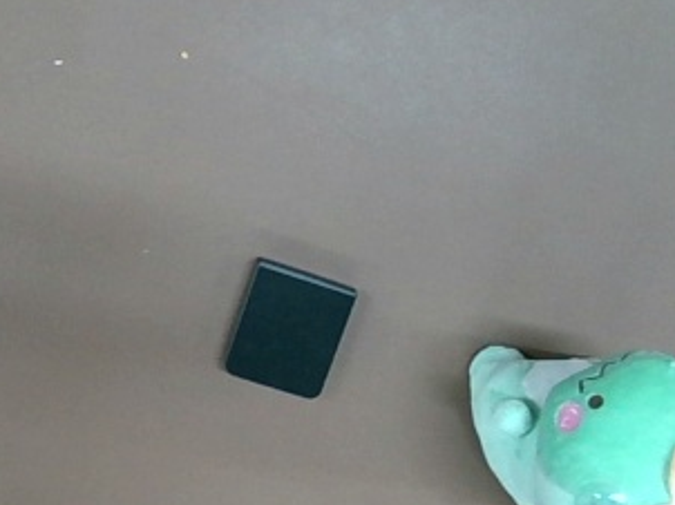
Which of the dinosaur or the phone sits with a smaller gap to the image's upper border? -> the phone
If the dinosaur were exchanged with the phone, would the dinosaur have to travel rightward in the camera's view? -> no
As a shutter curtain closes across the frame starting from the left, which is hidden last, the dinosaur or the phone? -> the dinosaur
